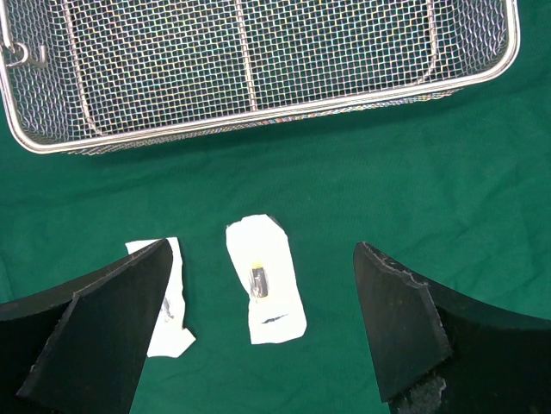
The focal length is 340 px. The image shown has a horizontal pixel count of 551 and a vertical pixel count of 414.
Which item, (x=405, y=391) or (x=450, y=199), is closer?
(x=405, y=391)

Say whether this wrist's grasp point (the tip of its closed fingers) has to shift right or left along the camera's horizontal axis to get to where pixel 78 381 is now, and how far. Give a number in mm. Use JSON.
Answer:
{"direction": "left", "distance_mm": 41}

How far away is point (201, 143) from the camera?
298mm

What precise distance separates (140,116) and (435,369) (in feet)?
0.990

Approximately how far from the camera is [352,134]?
0.290m

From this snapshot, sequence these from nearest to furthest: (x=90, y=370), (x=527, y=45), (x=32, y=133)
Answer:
(x=90, y=370), (x=32, y=133), (x=527, y=45)

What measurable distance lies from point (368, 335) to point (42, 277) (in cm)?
32.4

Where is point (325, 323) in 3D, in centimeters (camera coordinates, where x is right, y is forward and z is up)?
(4.5, 30.7, -10.1)

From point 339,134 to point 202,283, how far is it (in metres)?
0.181

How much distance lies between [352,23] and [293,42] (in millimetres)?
51

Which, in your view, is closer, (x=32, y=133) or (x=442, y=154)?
(x=32, y=133)

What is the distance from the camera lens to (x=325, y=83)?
0.285 meters

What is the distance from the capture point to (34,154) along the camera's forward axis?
1.012 ft

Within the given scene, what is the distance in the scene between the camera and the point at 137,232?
1.013ft

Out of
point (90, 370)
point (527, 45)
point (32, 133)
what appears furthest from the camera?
point (527, 45)

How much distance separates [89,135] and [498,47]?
12.91 inches

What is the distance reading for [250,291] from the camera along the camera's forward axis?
1.011 ft

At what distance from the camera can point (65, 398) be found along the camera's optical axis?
77 millimetres

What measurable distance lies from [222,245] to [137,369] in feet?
0.634

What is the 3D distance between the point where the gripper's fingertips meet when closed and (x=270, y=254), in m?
0.156

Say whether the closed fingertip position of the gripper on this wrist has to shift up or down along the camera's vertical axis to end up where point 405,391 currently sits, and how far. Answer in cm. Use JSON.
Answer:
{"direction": "down", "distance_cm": 3.2}

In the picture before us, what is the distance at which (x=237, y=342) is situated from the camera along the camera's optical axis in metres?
0.314

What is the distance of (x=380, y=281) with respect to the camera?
0.112m

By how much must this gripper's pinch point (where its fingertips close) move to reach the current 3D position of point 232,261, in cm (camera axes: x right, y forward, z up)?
(-3.3, 15.7, -2.8)

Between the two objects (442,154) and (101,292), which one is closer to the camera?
(101,292)

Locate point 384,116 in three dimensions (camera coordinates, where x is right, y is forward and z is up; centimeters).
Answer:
(9.3, 28.7, 8.1)

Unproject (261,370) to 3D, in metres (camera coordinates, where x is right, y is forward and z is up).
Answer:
(-0.014, 0.315, -0.148)
